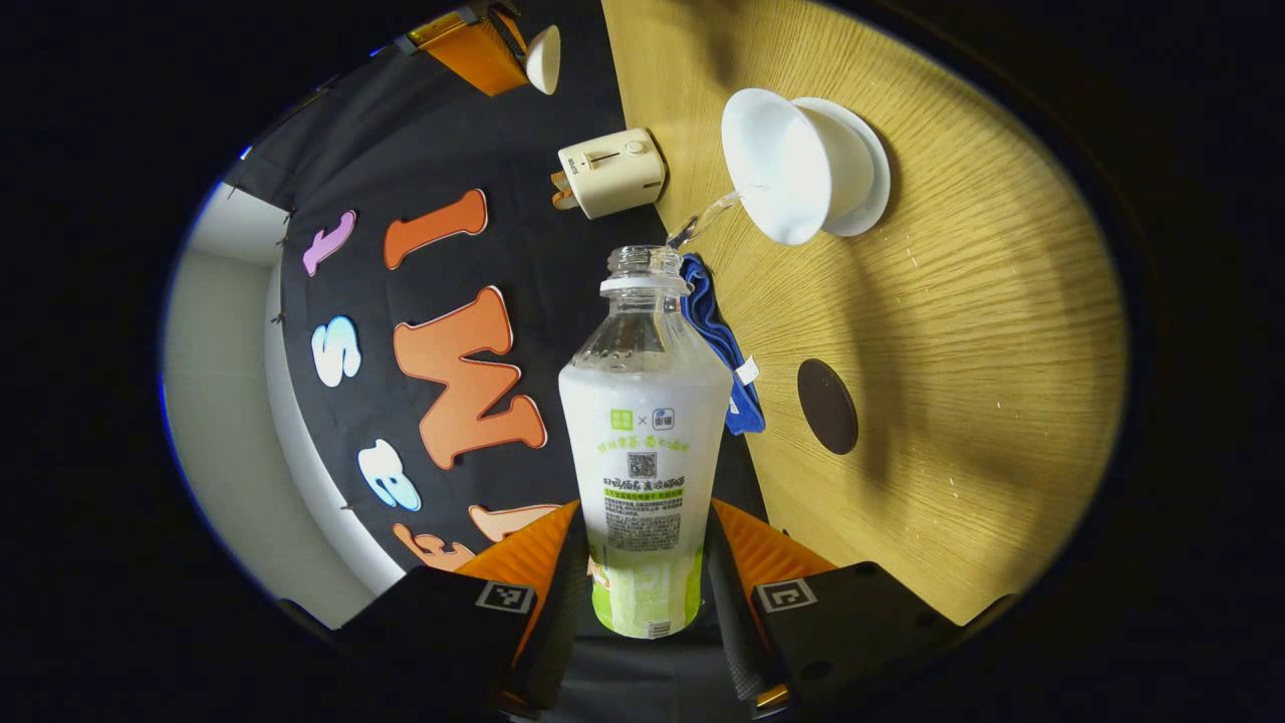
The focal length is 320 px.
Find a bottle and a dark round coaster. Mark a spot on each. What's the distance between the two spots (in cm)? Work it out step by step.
Bottle: pixel (645, 380), depth ~ 8.3 cm
Dark round coaster: pixel (823, 393), depth ~ 24.0 cm
Offset across the image ~ 15.5 cm
Depth offset = 24.0 - 8.3 = 15.7 cm
Distance = sqrt(offset across the image**2 + depth offset**2) = sqrt(15.5**2 + 15.7**2) = 22.1 cm
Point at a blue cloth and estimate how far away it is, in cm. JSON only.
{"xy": [698, 304], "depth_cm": 44.3}
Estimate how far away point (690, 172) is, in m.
0.346
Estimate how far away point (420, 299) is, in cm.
56.5
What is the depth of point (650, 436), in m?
0.086
